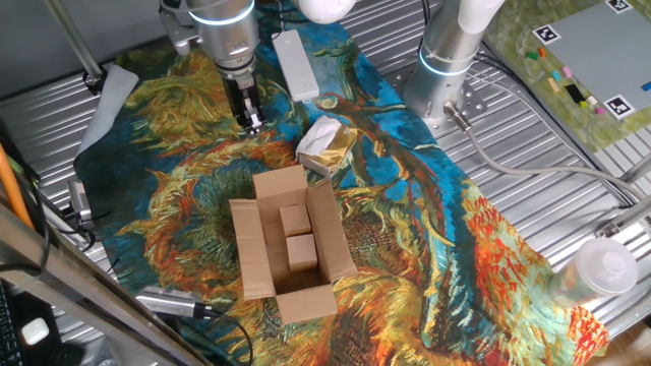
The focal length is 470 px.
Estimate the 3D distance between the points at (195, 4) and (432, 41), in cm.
55.5
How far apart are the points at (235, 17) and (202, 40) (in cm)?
7.4
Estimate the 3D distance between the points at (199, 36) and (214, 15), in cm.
6.3
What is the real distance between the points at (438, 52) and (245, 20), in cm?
49.4
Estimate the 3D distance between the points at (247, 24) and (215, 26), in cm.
4.9
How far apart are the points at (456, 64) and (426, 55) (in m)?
0.070
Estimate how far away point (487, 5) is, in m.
0.903
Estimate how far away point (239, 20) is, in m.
0.702
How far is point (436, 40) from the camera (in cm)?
101.5
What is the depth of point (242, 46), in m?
0.738
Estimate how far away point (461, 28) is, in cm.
95.7
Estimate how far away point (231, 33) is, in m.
0.708
